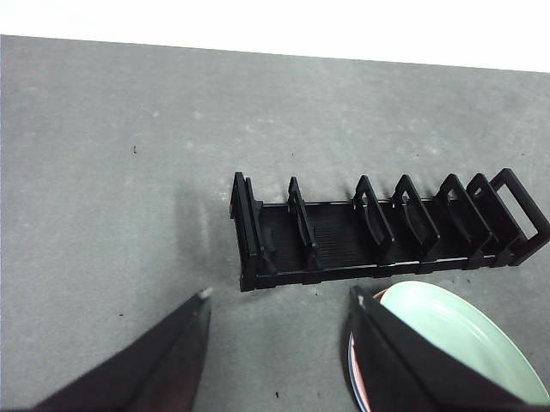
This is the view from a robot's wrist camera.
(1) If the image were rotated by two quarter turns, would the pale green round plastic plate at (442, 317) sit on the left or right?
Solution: left
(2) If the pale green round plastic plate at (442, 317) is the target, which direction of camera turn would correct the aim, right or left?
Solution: right
